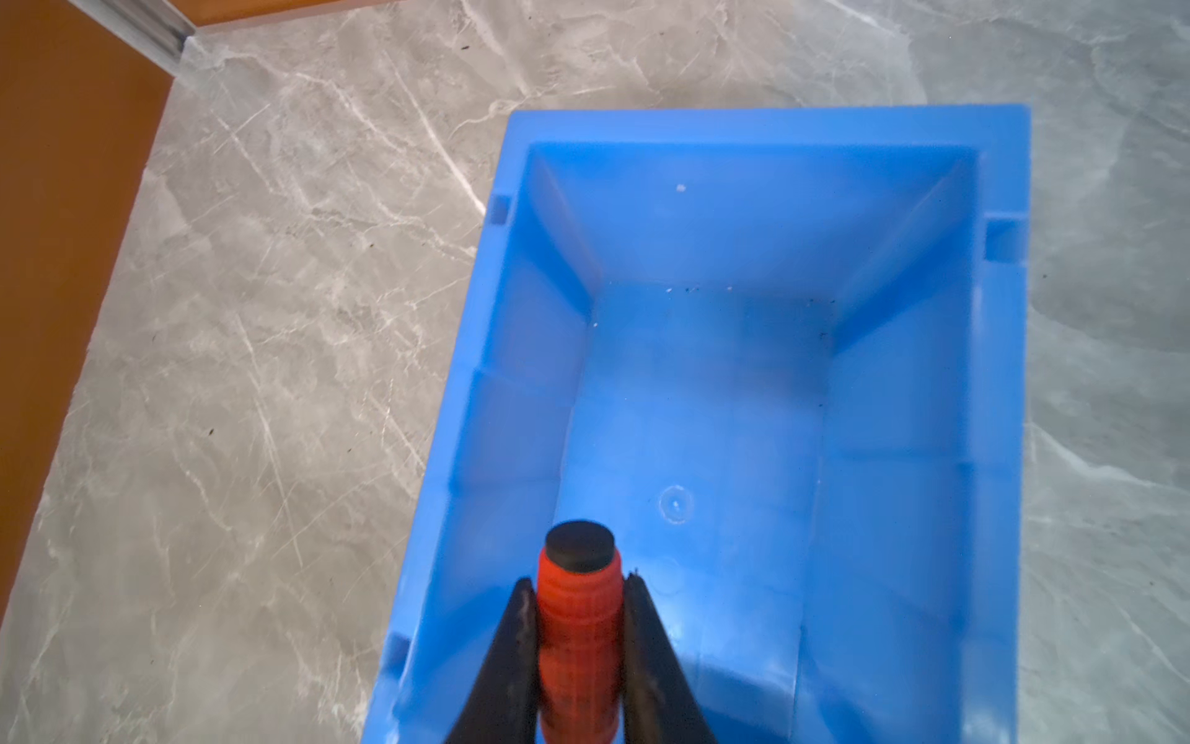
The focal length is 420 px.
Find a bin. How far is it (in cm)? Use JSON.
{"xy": [737, 365], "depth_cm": 21.9}
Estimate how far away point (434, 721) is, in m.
0.140
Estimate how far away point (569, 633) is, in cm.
7.3
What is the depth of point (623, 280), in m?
0.242
